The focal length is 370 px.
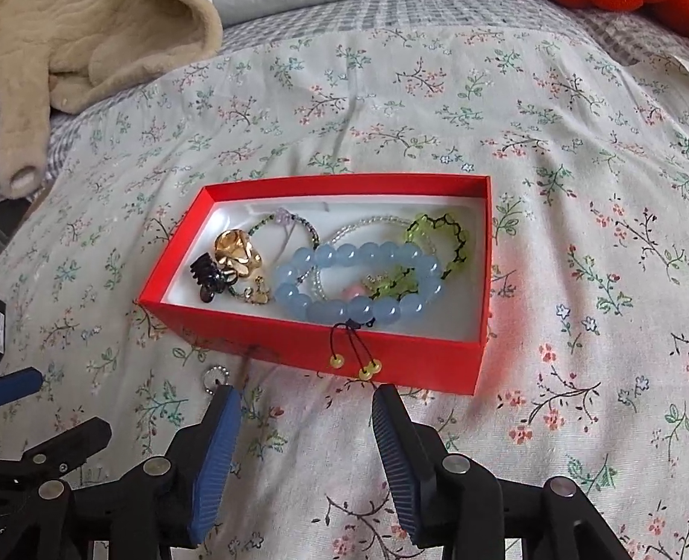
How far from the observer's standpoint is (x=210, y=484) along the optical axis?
0.07 metres

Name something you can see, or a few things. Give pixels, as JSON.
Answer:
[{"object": "blue bead bracelet", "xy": [355, 278]}]

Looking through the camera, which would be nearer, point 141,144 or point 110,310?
point 110,310

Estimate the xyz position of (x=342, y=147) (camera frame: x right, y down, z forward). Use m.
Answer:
(0.000, -0.112, 0.299)

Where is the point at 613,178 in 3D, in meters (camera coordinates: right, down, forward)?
(0.199, -0.076, 0.213)

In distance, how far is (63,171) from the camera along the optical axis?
53.4 cm

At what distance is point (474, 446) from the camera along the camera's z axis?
0.499 feet

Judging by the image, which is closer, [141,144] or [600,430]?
[600,430]

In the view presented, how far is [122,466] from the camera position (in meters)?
0.18

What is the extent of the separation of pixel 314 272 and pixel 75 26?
3.382 feet

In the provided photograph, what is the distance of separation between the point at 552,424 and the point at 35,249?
565 mm

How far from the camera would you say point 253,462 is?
0.562 ft

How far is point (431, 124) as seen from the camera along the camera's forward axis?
30.9cm

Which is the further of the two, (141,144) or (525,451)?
(141,144)

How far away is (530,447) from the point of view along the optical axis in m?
0.14

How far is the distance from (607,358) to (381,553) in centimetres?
14.8

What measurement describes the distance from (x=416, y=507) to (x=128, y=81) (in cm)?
72.2

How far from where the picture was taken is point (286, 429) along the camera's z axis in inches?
6.85
